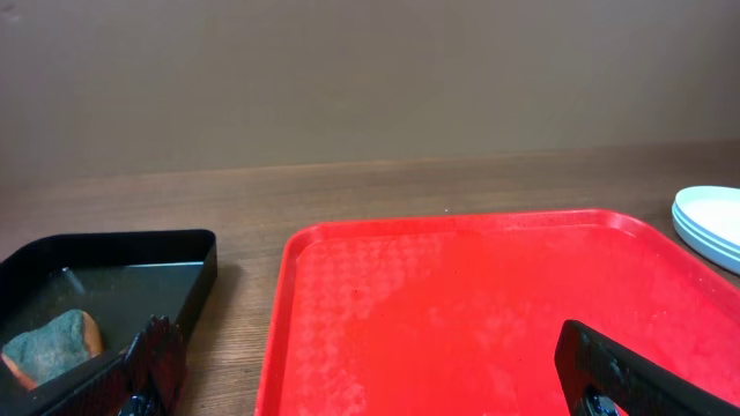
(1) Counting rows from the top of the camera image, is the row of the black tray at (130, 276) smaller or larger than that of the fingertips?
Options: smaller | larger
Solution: smaller
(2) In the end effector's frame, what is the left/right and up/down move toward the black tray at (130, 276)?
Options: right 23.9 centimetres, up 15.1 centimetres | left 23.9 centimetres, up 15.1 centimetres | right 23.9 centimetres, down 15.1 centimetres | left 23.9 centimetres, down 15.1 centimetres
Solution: left 23.9 centimetres, down 15.1 centimetres
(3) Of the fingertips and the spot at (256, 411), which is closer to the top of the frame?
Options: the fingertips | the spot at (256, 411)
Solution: the fingertips
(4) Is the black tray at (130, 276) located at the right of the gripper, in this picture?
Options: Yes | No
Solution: No
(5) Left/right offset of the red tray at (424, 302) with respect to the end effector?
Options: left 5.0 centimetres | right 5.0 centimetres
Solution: right 5.0 centimetres
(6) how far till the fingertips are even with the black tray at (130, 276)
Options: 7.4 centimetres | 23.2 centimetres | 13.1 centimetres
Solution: 23.2 centimetres
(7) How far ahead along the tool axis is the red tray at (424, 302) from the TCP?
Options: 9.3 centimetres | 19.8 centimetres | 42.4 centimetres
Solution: 19.8 centimetres
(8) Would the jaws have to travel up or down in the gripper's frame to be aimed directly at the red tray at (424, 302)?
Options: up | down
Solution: down
